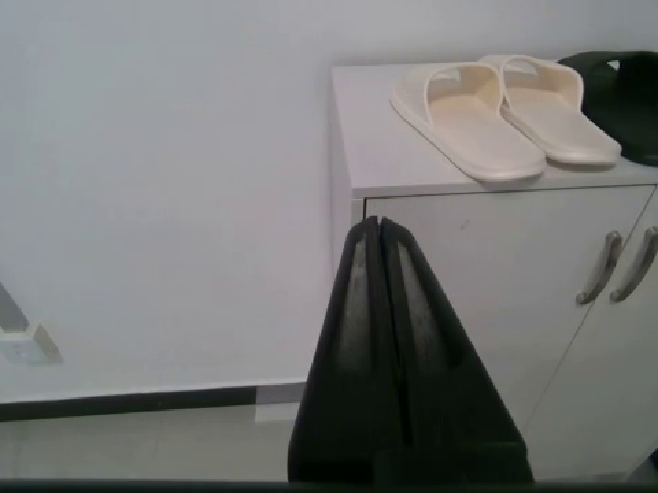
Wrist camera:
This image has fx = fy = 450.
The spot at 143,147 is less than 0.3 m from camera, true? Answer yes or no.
no
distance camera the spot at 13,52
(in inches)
approximately 17.5 in
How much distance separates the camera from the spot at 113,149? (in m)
approximately 0.512 m
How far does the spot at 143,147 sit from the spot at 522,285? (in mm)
approximately 423 mm
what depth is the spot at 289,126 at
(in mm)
approximately 510 mm
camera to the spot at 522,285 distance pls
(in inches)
approximately 14.2 in
